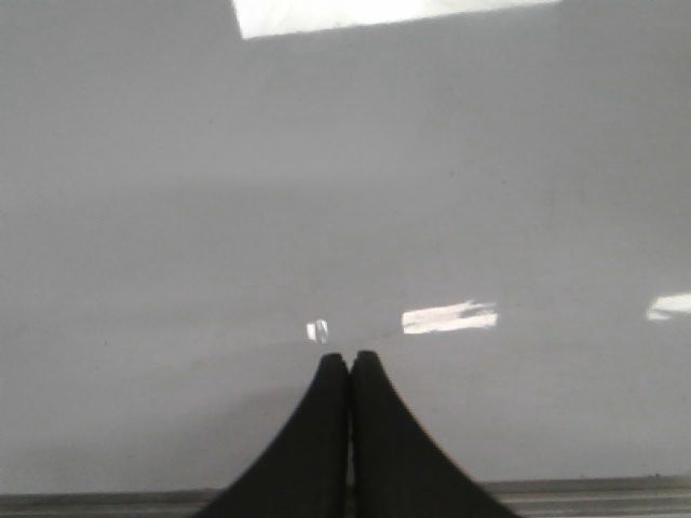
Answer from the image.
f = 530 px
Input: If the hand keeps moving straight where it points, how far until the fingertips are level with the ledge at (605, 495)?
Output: Around 2.3 cm
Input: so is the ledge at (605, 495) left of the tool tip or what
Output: No
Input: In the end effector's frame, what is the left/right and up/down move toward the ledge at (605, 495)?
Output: Right: 7.6 cm; down: 5.4 cm
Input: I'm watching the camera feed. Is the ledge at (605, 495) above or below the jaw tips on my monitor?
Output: Below
